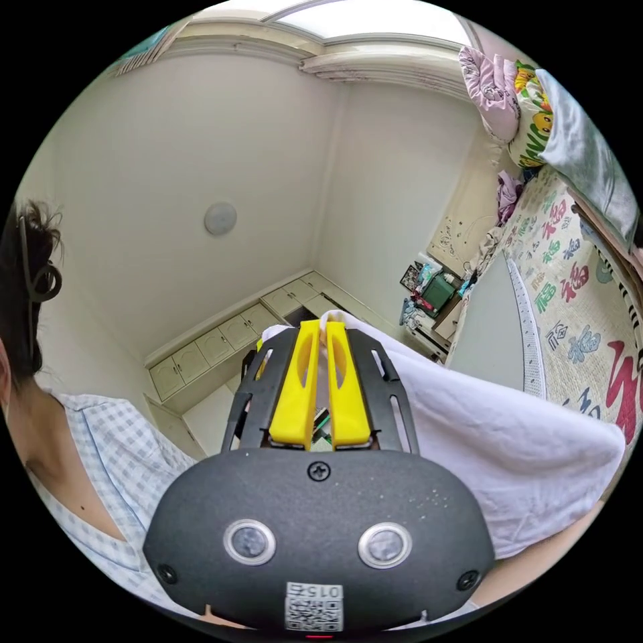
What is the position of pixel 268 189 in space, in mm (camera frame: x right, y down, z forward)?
(-687, -1769, 1989)

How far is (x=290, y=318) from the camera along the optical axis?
3155mm

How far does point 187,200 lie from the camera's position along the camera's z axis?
1.354 metres

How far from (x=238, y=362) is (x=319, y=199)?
2963 mm

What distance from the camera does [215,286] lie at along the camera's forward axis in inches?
95.60

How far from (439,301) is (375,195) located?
5.573ft

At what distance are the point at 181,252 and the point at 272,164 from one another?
1.506 m

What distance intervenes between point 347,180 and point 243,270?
2.103 metres

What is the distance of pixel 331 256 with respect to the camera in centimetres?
344.7

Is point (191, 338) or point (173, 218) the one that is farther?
point (191, 338)

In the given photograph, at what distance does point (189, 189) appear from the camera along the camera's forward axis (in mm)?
1282

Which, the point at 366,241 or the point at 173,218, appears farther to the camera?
the point at 366,241

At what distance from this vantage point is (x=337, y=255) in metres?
3.322

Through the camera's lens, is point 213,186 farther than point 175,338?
No

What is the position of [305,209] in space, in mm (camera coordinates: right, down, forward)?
(-284, -1900, 2712)

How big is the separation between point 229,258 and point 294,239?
120.9cm

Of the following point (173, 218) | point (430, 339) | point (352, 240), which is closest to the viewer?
point (173, 218)

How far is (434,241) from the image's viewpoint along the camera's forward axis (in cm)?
201.2

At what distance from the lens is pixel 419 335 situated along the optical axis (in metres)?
2.383

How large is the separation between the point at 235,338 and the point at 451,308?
298.3 cm

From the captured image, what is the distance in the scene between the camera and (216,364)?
8.097 ft

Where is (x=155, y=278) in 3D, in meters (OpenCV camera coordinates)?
(-1.895, -0.553, 1.596)

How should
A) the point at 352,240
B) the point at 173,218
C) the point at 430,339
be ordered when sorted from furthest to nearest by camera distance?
the point at 352,240, the point at 430,339, the point at 173,218
